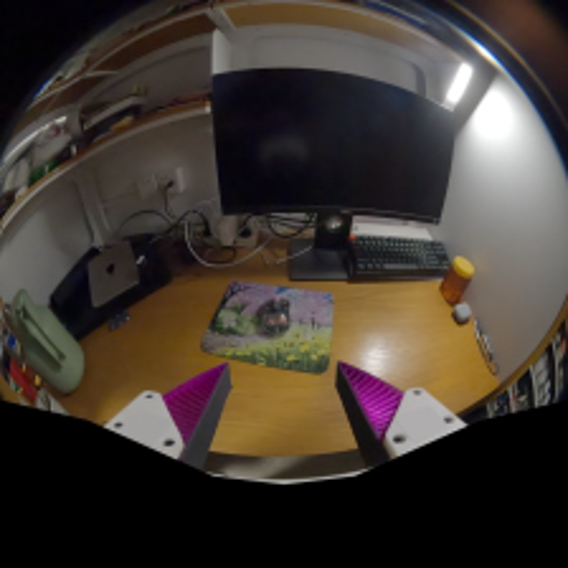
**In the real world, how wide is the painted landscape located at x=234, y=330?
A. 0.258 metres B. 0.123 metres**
A.

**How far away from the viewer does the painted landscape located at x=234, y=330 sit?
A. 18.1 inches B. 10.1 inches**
A.

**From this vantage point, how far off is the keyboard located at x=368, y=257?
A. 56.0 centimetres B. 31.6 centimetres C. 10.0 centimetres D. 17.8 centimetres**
A.

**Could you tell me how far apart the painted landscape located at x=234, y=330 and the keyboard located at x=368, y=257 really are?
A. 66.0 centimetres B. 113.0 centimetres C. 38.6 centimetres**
C.

